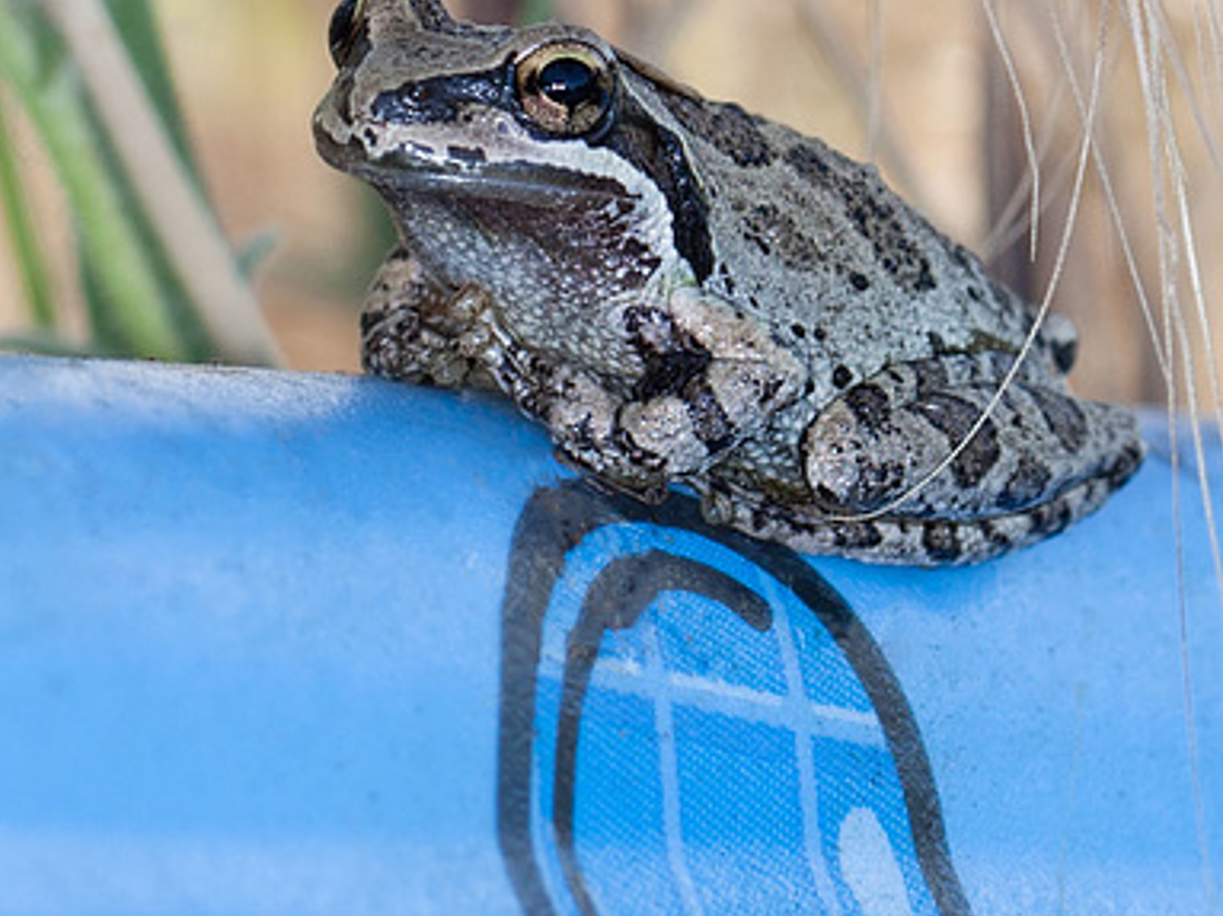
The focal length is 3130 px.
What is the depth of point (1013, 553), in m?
0.131
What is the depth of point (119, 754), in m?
0.109
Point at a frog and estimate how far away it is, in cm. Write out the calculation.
Pixel: (704, 295)
Endpoints: (327, 97), (1100, 505)
Size in pixels = √((1100 − 327)² + (505 − 97)²) = 874 px
Real size ≈ 3.8 cm
Distance from the camera = focal length × real size / size in pixels = 3130 × 3.8 / 874 = 13.6 cm
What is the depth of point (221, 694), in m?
0.112
